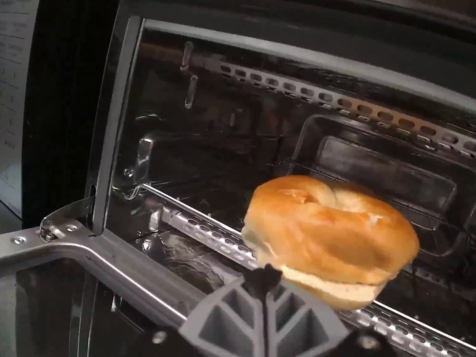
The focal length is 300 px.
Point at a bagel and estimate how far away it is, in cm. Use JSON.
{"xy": [329, 239], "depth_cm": 12.7}
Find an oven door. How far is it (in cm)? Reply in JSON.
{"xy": [1, 259], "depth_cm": 15.6}
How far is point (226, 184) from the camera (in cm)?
32.4
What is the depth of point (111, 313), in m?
0.168
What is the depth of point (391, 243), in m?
0.133
